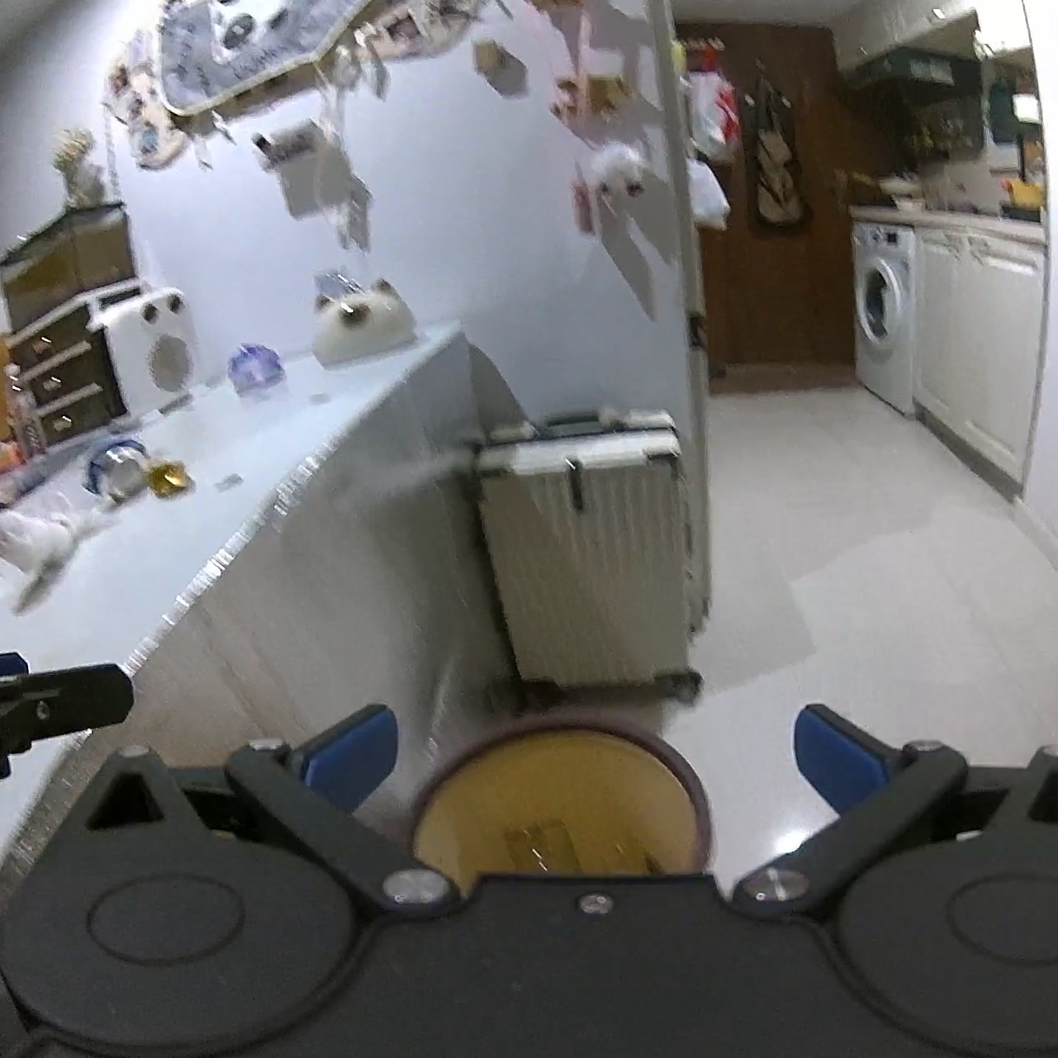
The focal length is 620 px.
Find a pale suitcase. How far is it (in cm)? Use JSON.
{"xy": [585, 511], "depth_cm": 101.0}
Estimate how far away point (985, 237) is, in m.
1.483
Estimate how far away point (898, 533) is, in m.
1.652
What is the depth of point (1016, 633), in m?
1.218
